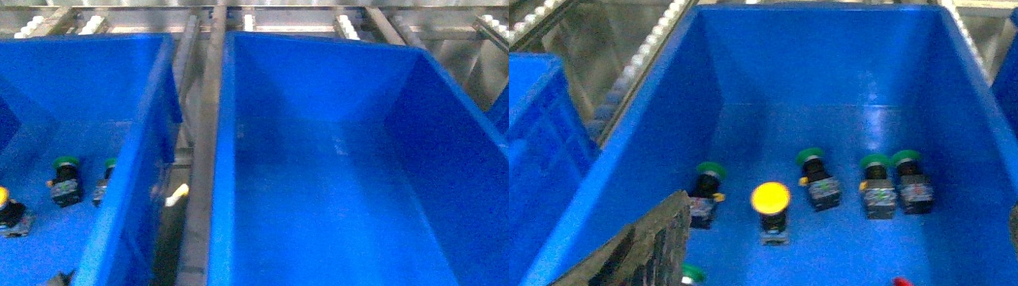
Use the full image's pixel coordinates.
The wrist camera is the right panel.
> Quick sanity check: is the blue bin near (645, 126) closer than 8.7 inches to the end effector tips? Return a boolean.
false
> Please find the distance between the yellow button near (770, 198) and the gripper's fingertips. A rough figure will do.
0.35 metres
